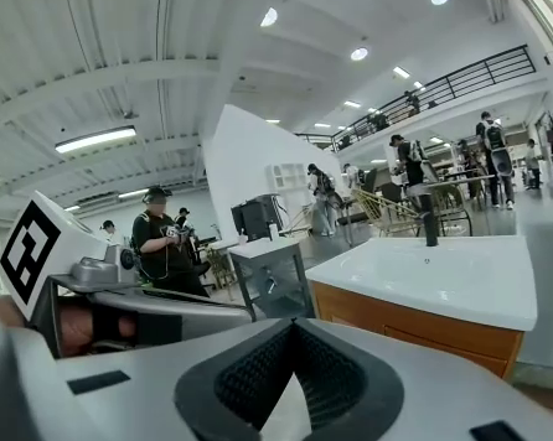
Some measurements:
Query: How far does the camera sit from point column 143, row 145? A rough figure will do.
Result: 3.1 meters.
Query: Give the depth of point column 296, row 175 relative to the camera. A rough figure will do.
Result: 4.7 meters.
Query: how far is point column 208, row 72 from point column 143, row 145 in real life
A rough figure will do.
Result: 2.3 meters.
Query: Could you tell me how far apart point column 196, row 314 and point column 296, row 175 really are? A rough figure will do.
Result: 4.8 meters.
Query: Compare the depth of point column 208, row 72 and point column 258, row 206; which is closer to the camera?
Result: Point column 208, row 72.
